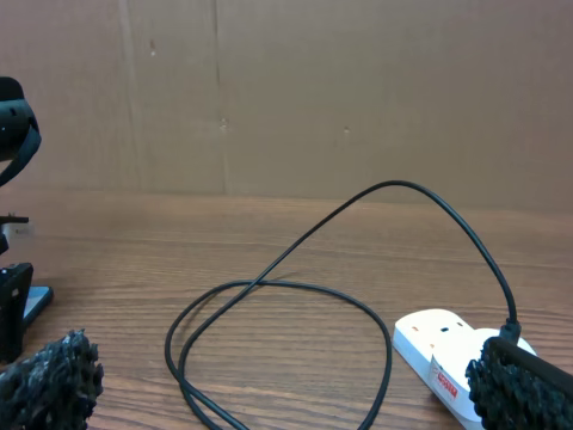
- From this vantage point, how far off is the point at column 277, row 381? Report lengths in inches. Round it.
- 12 inches.
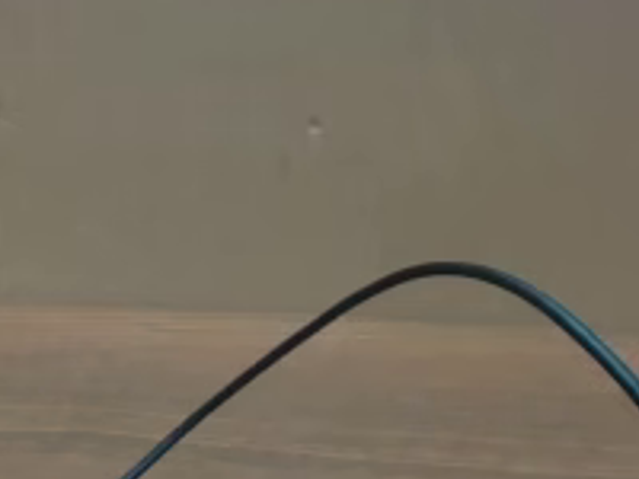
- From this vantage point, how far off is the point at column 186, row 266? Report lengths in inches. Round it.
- 25 inches.
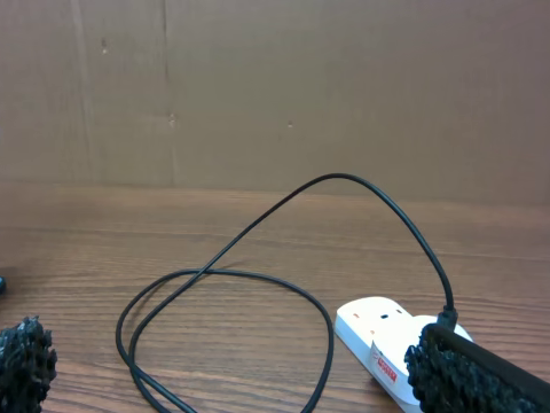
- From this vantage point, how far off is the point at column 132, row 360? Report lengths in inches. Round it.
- 12 inches.
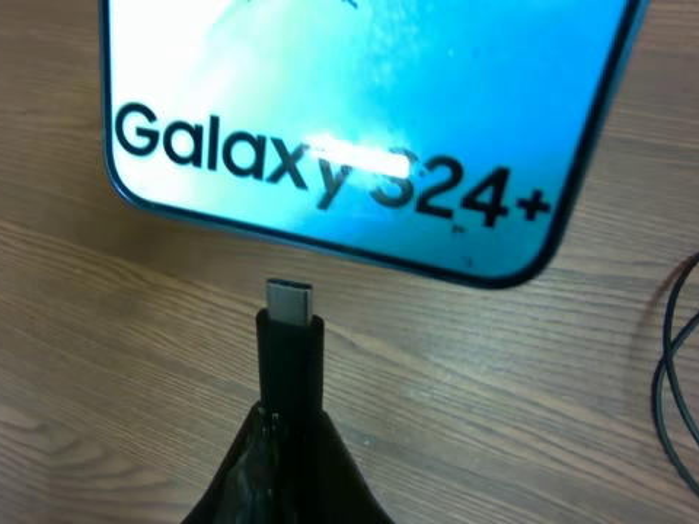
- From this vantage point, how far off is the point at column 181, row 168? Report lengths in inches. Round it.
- 3 inches.
